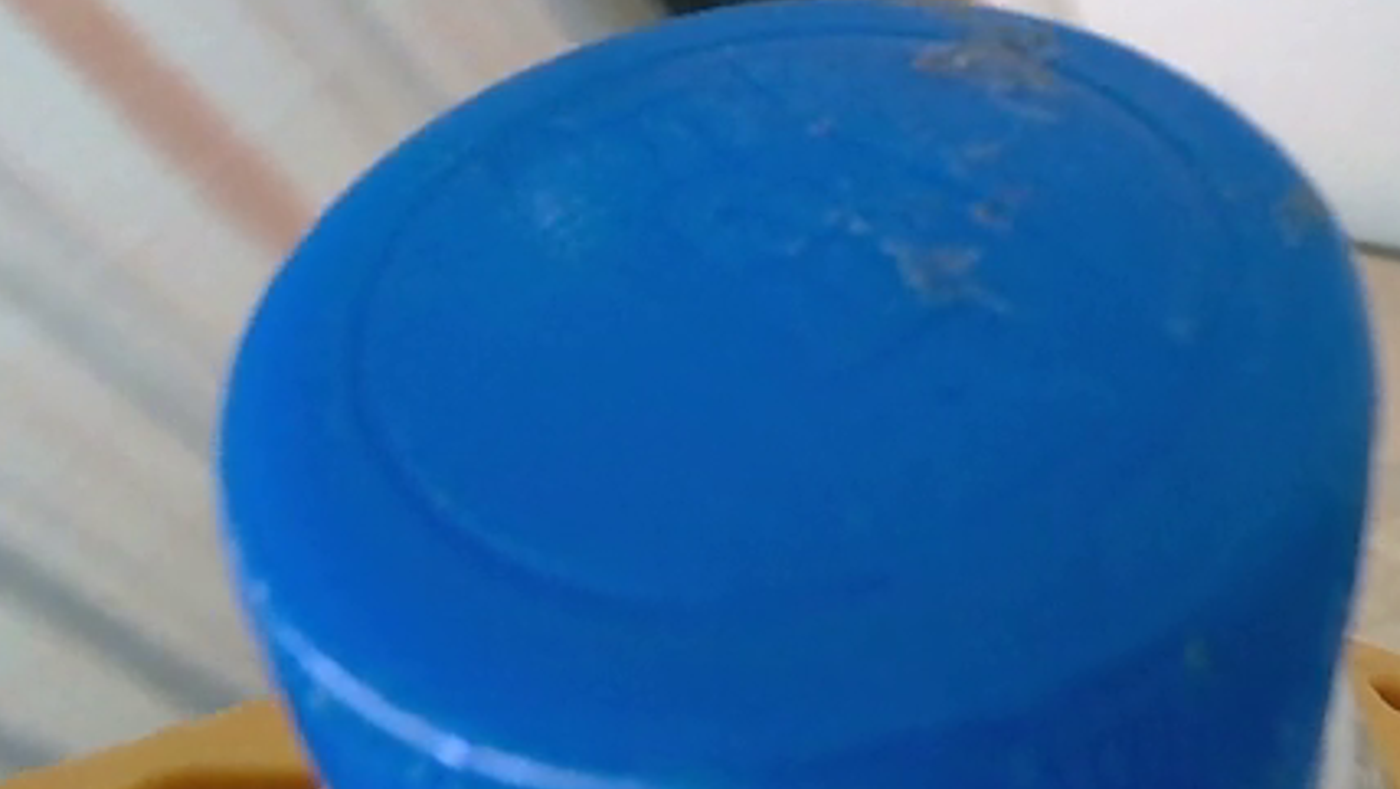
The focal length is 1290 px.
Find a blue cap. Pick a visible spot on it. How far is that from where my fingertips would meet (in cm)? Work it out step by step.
Where the fingertips would meet: at (897, 699), depth ~ 9.4 cm
Blue cap: at (799, 453), depth ~ 5.1 cm
Ahead = object depth - fingertip depth = 5.1 - 9.4 = -4.3 cm
Right of the fingertips ~ -0.4 cm
Down from the fingertips ~ -2.5 cm
Straight-line distance = sqrt(ahead**2 + right**2 + down**2) = sqrt((-4.3)**2 + (-0.4)**2 + (-2.5)**2) = 5.0 cm
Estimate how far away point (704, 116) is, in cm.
6.5
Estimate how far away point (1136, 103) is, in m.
0.06
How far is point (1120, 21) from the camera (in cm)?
70.7
